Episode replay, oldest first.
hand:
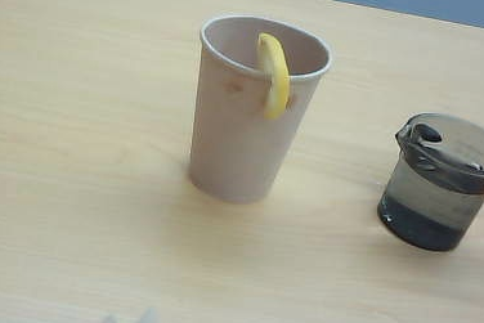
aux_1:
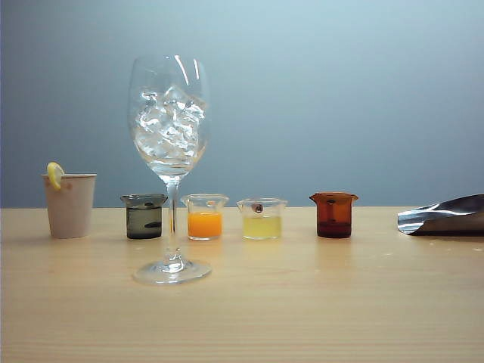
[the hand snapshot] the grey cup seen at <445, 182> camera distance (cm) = 31.8
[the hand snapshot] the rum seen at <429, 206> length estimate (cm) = 8.3
